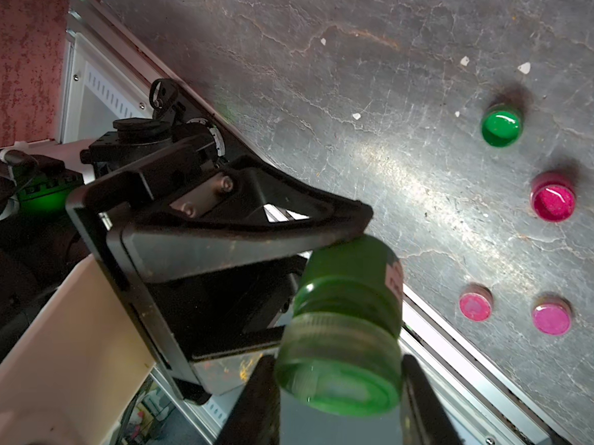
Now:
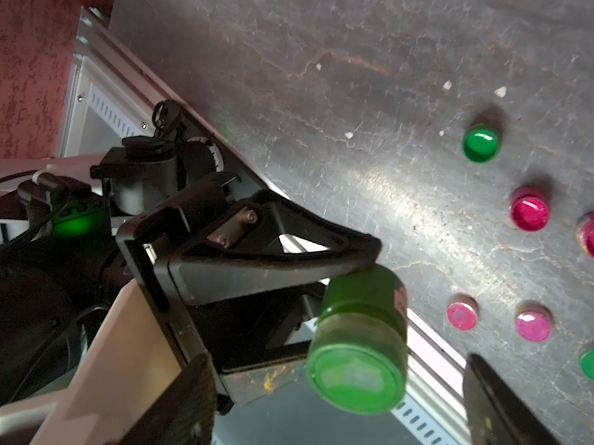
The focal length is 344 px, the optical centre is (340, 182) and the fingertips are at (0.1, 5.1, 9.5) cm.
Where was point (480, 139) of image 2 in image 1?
[500, 121]
